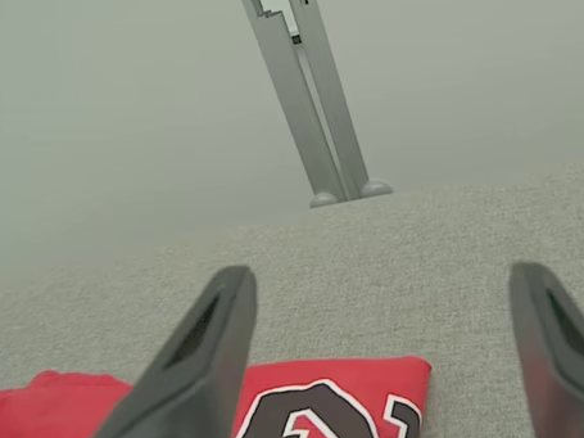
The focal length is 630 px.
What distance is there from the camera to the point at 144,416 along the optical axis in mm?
80

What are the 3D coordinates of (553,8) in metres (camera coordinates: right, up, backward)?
(0.281, 0.227, -0.654)

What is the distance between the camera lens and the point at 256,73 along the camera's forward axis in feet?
2.511

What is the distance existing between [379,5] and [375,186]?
22.5 cm

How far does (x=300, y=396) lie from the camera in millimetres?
250

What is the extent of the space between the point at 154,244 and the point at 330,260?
185mm

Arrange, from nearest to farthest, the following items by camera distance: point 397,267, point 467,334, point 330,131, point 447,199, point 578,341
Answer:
point 578,341, point 467,334, point 397,267, point 447,199, point 330,131

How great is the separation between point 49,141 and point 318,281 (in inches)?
24.40

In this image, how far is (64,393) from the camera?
0.286 meters

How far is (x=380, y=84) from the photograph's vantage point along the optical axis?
0.741 meters

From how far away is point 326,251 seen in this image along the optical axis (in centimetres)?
40.6

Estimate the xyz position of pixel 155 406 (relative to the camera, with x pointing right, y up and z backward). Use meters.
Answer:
(-0.017, -0.024, -0.081)

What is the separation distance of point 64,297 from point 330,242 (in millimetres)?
203

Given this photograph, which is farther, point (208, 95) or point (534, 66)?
point (208, 95)

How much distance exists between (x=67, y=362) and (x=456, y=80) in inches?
20.66

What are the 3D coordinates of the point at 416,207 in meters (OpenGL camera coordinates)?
(0.086, 0.008, -0.428)

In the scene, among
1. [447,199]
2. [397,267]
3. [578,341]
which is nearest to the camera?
[578,341]

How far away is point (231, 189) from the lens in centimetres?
85.1

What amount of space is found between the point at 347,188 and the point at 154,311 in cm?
45.5

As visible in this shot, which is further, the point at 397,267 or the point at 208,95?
the point at 208,95

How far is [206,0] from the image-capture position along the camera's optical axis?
0.736 m

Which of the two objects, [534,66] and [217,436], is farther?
[534,66]

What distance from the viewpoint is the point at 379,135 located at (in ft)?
2.541
